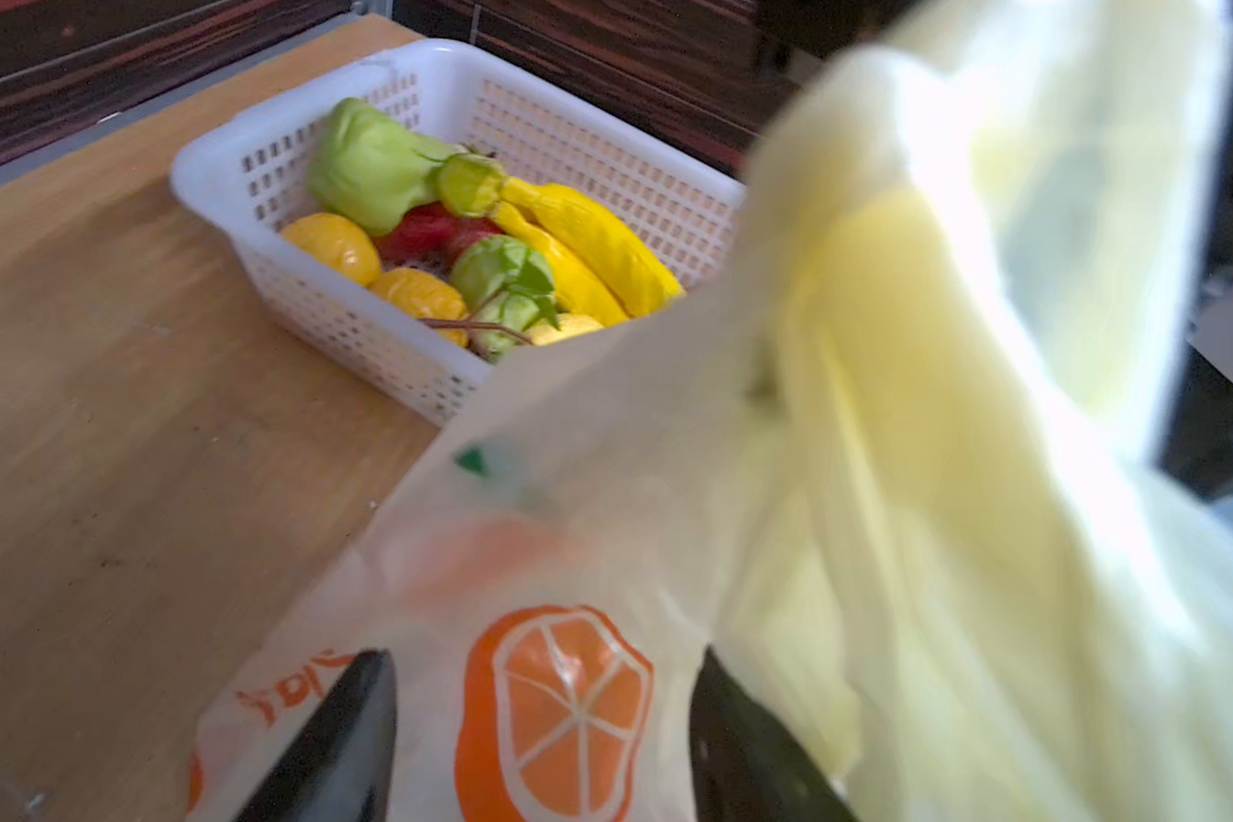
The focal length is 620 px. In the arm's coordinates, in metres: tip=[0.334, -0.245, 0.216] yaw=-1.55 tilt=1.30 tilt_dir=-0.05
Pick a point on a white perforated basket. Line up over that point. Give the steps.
White perforated basket: pixel (220, 157)
Spot straight below the gripper: below the picture
Error right in the picture ≈ -0.147 m
Error up in the picture ≈ 0.263 m
Picture right, in the arm's axes = (cos(yaw), sin(yaw)) = (cos(-1.55), sin(-1.55)) = (0.021, -1.000)
Picture up, in the arm's axes = (-sin(yaw), cos(yaw)) = (1.000, 0.021)
Move = error right · picture right + error up · picture up = -0.147 · (0.021, -1.000) + 0.263 · (1.000, 0.021) = (0.260, 0.153) m
New position = tip + move = (0.334, -0.245) + (0.260, 0.153) = (0.594, -0.092) m
Distance to move = √(0.260² + 0.153²) = 0.302 m
Lined up to begin with (within 0.02 m)? 0.302 ≥ 0.02, so no
